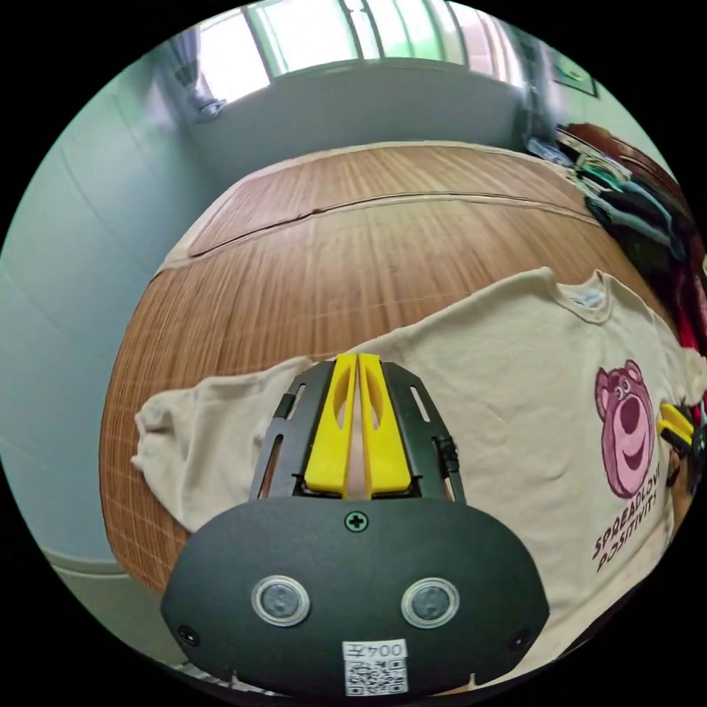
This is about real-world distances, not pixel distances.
How distant is the point at (414, 328) from the point at (423, 249)?
0.170 m

How distant is the point at (509, 434) from the point at (253, 344)?
0.346 m

How distant is the point at (510, 382) from the point at (389, 446)?
0.206 m

the point at (510, 382) vs the point at (389, 446), which is further away
the point at (510, 382)

Figure out whether the point at (423, 249) or the point at (414, 328) is nearer the camera.
the point at (414, 328)

Camera-to-point at (508, 235) range?
0.302 m

